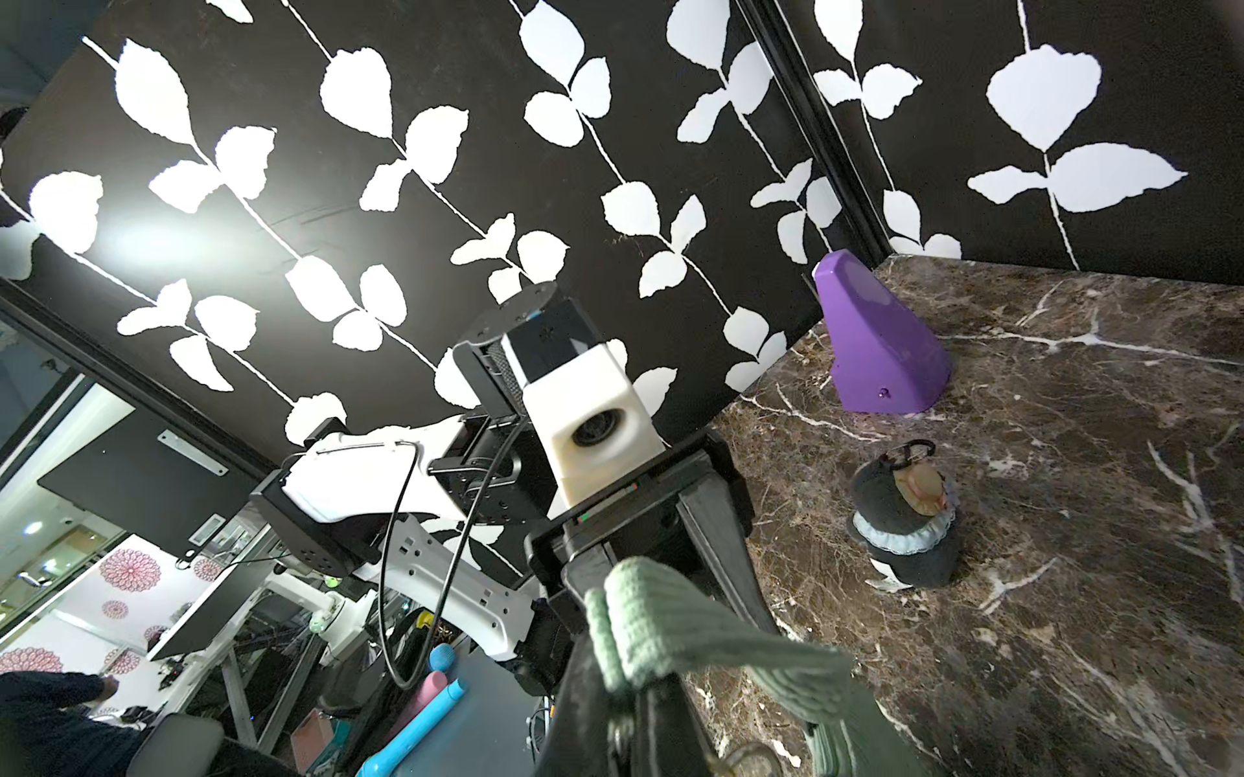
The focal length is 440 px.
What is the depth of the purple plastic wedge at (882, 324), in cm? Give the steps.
True span ≈ 16.0 cm
Edges: (874, 276), (898, 413)
Apparent span = sqrt((898 - 874)^2 + (413 - 276)^2) = 139 px
Depth = focal length * true span / apparent span = 440 * 16.0 / 139 = 50.6 cm
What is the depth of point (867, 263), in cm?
79.2
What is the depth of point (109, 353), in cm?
63.5
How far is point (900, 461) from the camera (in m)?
0.381
